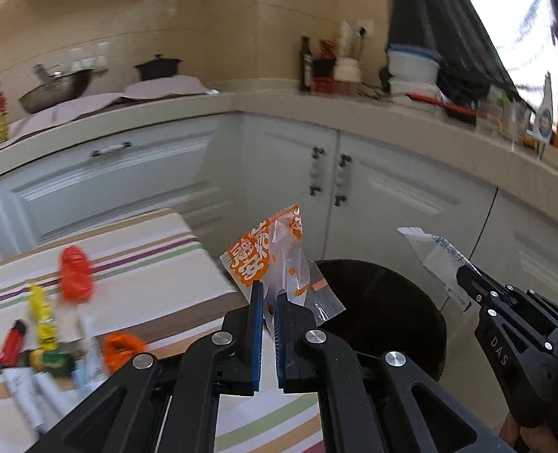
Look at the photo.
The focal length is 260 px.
Report the depth value at pixel 402,51. Give it in centimeters. A rough figure will do.
approximately 57 centimeters
How much distance lies between pixel 257,313 and pixel 402,51, point to point? Give it in centimeters. A rough figure will do.
approximately 84 centimeters
how much further is pixel 316,23 than pixel 91,115 from the cam
Give it in centimeters. A rough figure will do.
approximately 31 centimeters
